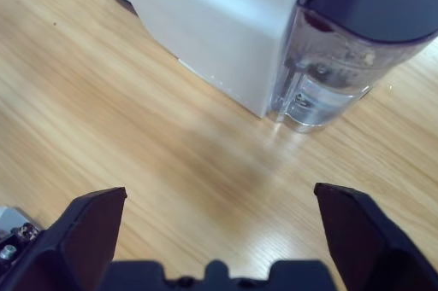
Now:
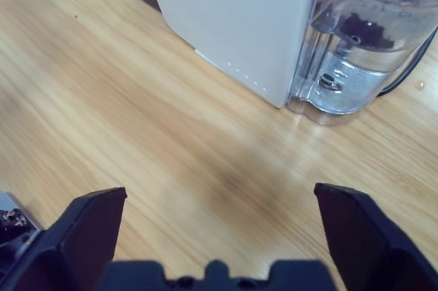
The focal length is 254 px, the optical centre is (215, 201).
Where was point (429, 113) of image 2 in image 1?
[395, 116]
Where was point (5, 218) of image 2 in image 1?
[20, 234]
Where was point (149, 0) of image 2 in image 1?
[126, 5]
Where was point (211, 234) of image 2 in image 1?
[206, 234]
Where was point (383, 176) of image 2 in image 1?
[353, 176]
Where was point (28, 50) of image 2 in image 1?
[11, 62]
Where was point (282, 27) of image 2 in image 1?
[259, 64]
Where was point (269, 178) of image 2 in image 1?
[255, 183]
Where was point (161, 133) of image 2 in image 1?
[153, 144]
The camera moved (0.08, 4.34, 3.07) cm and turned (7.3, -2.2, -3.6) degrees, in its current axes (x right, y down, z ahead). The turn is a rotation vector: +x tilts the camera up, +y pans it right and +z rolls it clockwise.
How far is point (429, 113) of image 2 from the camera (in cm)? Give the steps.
Same point in image 1: (395, 116)
Lens distortion: small
Without the rotation = (395, 116) rotated by (-7.3, 2.2, 3.6) degrees = (408, 160)
Shift in y = 160 - 113 = 47 px
Pixels from centre = 160 - 201 = -41 px
Depth = (focal length * move down - pixels from centre * move ahead) / shift = (254 * 4.34 - (-41) * 3.07) / 47 = (1102.36 - (-125.87)) / 47 = 1228.23 / 47 = 26.1 cm
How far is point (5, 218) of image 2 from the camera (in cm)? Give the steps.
Same point in image 1: (20, 234)
Lens distortion: small
Without the rotation = (20, 234) rotated by (-7.3, 2.2, 3.6) degrees = (28, 254)
Shift in y = 254 - 218 = 36 px
Pixels from centre = 254 - 201 = 53 px
Depth = (focal length * move down - pixels from centre * move ahead) / shift = (254 * 4.34 - 53 * 3.07) / 36 = (1102.36 - 162.71) / 36 = 939.65 / 36 = 26.1 cm
